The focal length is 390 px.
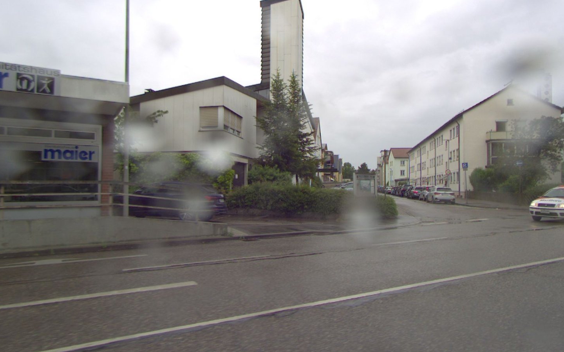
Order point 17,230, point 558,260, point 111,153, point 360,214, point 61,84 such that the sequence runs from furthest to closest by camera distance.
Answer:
point 360,214 → point 111,153 → point 61,84 → point 17,230 → point 558,260

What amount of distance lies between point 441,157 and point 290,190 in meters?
41.4

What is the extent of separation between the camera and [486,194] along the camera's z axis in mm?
35598

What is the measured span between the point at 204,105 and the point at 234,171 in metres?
4.70

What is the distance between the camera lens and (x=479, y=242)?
379 inches

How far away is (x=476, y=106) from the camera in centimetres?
4315

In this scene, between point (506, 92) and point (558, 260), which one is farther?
point (506, 92)

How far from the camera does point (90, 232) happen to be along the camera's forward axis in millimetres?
9612

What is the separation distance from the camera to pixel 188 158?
19.2 metres

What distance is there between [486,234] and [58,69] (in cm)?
1212

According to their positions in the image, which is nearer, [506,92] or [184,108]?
[184,108]

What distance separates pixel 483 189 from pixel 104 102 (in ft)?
115

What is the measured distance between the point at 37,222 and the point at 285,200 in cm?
1050

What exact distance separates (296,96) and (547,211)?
17.6 meters

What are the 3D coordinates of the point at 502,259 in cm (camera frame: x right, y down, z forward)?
(411, 150, 745)

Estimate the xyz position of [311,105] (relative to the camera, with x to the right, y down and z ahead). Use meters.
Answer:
(2.21, -5.24, 29.95)

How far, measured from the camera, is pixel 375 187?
728 inches

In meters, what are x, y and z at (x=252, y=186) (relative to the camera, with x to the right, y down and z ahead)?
(-1.44, 0.48, 18.10)

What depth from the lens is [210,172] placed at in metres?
18.9

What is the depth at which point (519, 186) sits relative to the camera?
30.6 m

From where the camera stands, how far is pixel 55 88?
9374mm

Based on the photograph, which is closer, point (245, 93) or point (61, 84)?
point (61, 84)

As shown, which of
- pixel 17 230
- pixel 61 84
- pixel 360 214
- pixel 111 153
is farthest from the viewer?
pixel 360 214
